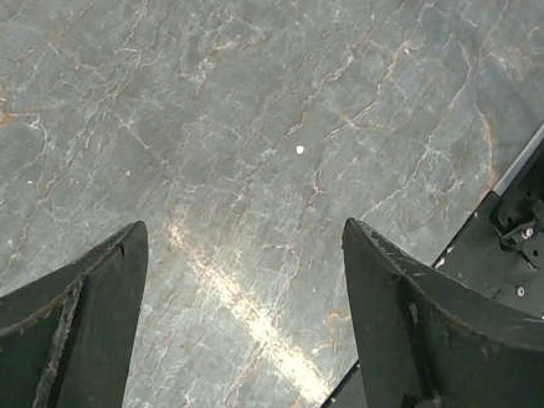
the point at <40, 108> depth ... 12.4 inches
the point at <323, 332> depth ... 14.7 inches
the point at <367, 60> depth ... 17.0 inches
the point at <133, 70> depth ... 13.6 inches
the point at <30, 19> depth ... 12.6 inches
